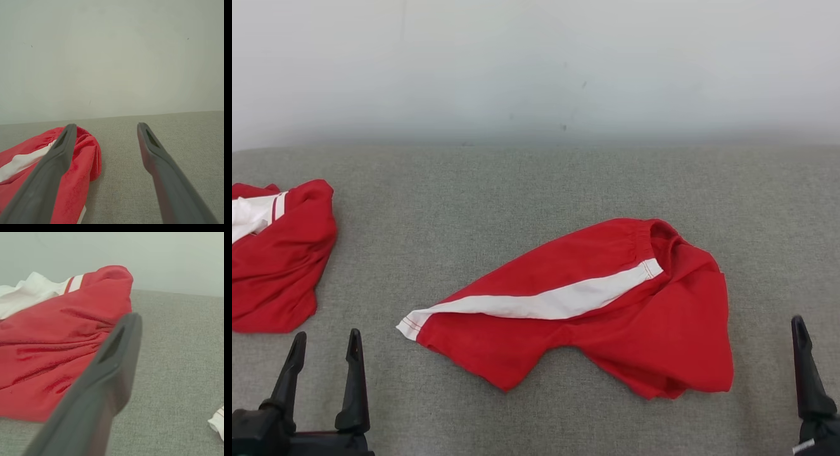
[request] How far does the spot at (57, 419) lie from the point of view of this shot? Give it in centimeters. Number only.
[reply] 7.5
[request] What's the range from the camera to the spot at (14, 316)? Give it in centimeters. Number only.
[reply] 32.0
[request] Depth estimate for the spot at (33, 333), please. Give it in centimeters. Number only.
[reply] 29.9
